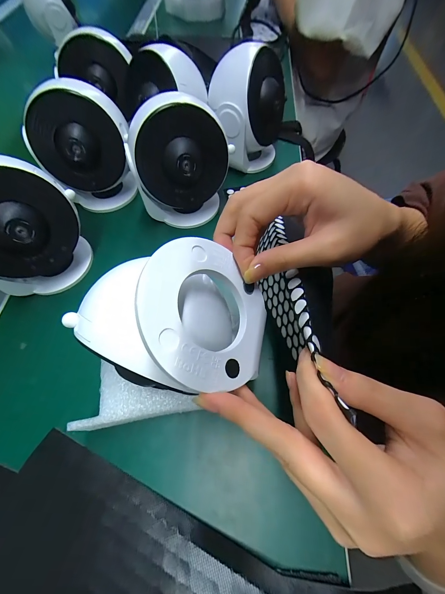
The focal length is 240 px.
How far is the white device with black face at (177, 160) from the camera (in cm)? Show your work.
Endpoints: (178, 91), (178, 228)
Real size ~ 15.6 cm
Size in pixels = 228 - 91 = 137 px
Depth = focal length * real size / size in pixels = 240 * 15.6 / 137 = 27.3 cm
